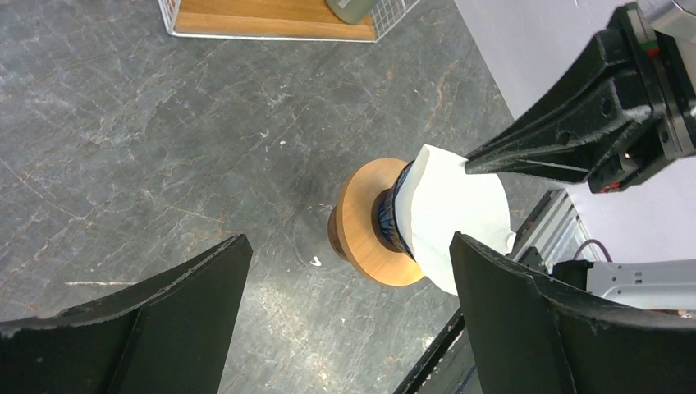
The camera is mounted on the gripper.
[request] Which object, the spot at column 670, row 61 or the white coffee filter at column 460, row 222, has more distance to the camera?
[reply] the white coffee filter at column 460, row 222
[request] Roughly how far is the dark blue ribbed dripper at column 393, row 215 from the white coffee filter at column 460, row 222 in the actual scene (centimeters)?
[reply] about 4.8 centimeters
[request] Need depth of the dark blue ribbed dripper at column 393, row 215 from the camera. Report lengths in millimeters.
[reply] about 268 millimeters
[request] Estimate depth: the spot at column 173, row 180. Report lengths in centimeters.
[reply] about 36.6 centimeters
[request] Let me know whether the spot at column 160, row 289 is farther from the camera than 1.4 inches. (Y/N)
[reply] Y
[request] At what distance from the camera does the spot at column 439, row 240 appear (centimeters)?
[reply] about 24.2 centimeters
